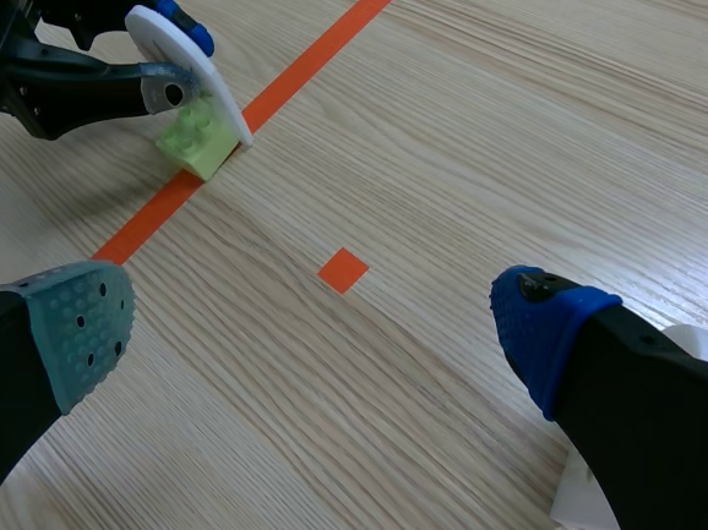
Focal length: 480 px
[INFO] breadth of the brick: 35 mm
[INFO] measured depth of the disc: 231 mm
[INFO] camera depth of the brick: 269 mm
